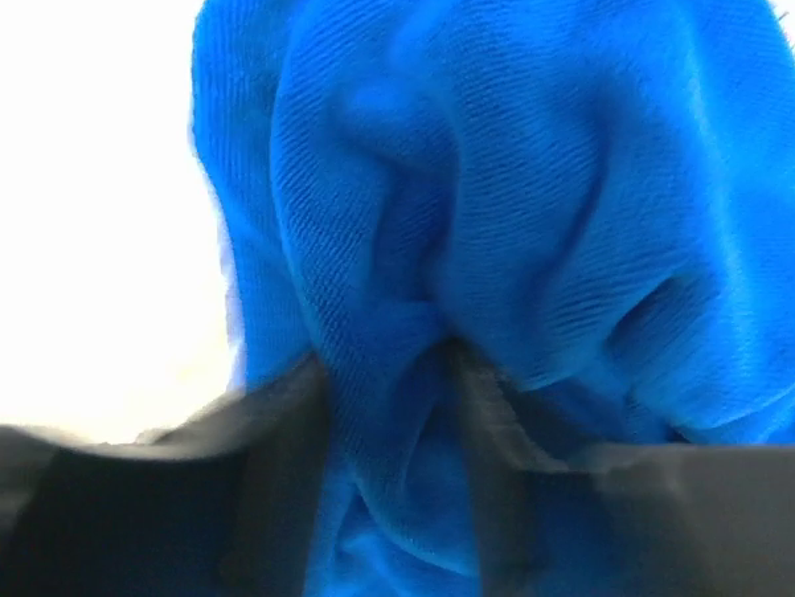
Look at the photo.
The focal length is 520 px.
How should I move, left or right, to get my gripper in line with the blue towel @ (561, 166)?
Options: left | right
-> right
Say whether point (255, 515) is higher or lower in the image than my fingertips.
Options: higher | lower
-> lower
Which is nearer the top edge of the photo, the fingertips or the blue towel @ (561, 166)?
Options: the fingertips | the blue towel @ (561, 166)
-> the blue towel @ (561, 166)
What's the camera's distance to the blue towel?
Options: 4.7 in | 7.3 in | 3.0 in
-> 4.7 in
